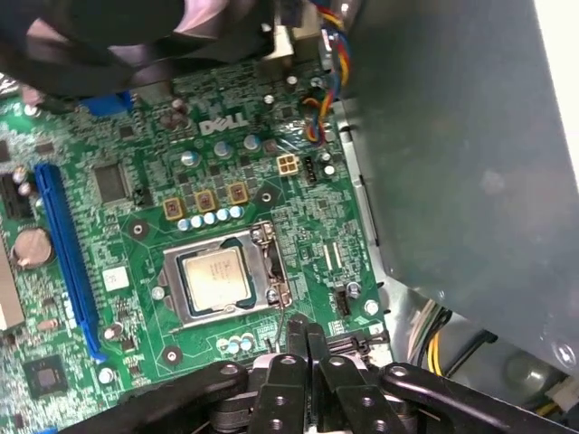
Estimate depth: the socket near column 269, row 272. (in cm) Answer in a sentence.
The depth of the socket near column 269, row 272 is 20.4 centimeters.

Tell me the distance from the viewpoint to the grey power-supply box near column 452, row 154. (in cm) Answer in a sentence.
The grey power-supply box near column 452, row 154 has a depth from the camera of 10.8 centimeters.

If you measured straight from the socket near column 269, row 272 to the grey power-supply box near column 452, row 154 with a ruler, what would you get? (in cm) Answer in a sentence.
The 3D distance between the socket near column 269, row 272 and the grey power-supply box near column 452, row 154 comes to 12.4 centimeters.

dist the spot at column 94, row 364 to the spot at column 543, row 138? (in cm) Answer in a sentence.
The distance separating the spot at column 94, row 364 and the spot at column 543, row 138 is roughly 23.2 centimeters.

What depth does the camera see the spot at column 503, row 182 at? (in cm) Answer in a sentence.
In this image, the depth of the spot at column 503, row 182 is roughly 8.7 centimeters.

Which lies at the greater depth: the spot at column 163, row 373 or the spot at column 543, row 138? Answer in a sentence.
Ranking the spot at column 163, row 373 and the spot at column 543, row 138 by depth, the farther comes out as the spot at column 163, row 373.

Compare the depth of the spot at column 481, row 259 and the spot at column 85, row 271; which is closer to the camera? Answer in a sentence.
Weighing the spot at column 481, row 259 against the spot at column 85, row 271 for camera distance, the nearer is the spot at column 481, row 259.

